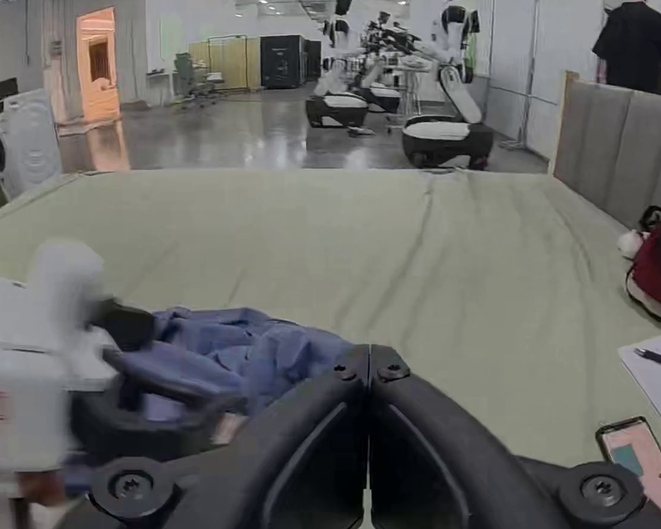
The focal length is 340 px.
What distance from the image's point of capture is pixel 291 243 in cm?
67.1

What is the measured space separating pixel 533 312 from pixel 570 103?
0.827 metres

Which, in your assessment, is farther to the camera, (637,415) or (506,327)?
(506,327)

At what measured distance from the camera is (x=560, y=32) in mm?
1900

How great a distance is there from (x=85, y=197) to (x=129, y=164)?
245.2 centimetres

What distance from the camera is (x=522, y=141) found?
9.392ft

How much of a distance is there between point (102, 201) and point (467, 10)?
2393 mm

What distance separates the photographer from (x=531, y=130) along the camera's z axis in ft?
8.831

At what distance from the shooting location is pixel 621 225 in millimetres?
654

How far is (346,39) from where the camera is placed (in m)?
3.080

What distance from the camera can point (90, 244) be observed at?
0.665 m

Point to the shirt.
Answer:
(243, 349)

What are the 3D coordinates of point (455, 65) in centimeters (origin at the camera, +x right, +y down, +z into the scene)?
(89.1, -142.5, 204.2)

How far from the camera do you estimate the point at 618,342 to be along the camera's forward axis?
0.379 m

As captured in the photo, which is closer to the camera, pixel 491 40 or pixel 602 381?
pixel 602 381

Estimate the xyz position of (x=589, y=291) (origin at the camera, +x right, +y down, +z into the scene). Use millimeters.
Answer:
(449, 66, 483)

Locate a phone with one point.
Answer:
(642, 468)

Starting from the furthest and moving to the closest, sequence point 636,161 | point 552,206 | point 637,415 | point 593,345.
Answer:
1. point 552,206
2. point 636,161
3. point 593,345
4. point 637,415

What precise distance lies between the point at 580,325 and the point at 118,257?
84.0 centimetres
